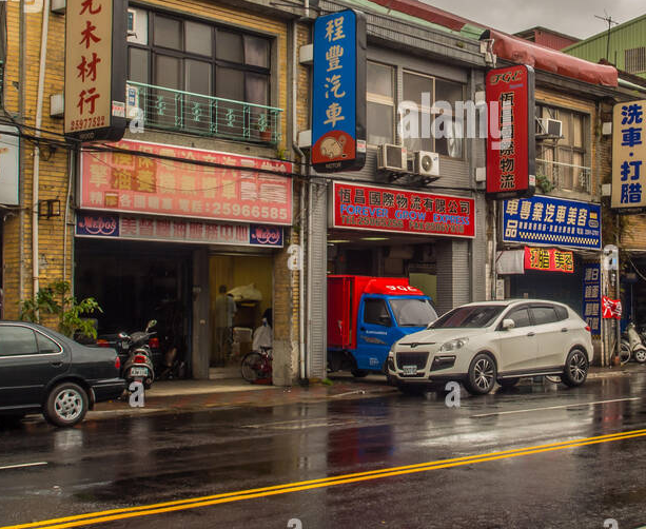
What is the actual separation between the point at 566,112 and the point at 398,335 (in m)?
11.4

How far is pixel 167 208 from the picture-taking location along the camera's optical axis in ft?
67.7

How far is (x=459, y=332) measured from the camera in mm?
19741

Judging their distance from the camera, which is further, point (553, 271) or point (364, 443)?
point (553, 271)

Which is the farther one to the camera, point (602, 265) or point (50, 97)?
point (602, 265)

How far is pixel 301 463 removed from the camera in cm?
1160

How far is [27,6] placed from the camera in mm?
19131

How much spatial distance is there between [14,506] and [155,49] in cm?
1361

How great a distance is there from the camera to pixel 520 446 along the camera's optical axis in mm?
12544

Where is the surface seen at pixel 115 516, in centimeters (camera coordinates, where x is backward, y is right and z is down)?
(-875, -159, 195)

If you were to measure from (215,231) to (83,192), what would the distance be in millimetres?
3249

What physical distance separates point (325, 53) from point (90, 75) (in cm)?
626

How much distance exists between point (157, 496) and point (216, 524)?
4.73ft

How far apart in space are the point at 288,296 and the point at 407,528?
49.6ft

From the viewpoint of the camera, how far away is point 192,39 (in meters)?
22.1

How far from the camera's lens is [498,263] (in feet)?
90.6

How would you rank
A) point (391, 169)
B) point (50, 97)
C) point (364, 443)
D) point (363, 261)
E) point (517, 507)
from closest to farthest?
point (517, 507)
point (364, 443)
point (50, 97)
point (391, 169)
point (363, 261)

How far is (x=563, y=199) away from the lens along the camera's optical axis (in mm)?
30046

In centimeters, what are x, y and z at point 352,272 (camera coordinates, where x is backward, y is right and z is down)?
(-2861, 81, 20)

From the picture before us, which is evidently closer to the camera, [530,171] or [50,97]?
[50,97]

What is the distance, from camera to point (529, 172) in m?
26.5

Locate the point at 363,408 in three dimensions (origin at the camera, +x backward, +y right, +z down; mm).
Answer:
(-18194, 702, 2410)

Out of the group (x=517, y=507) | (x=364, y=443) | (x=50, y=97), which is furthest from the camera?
(x=50, y=97)
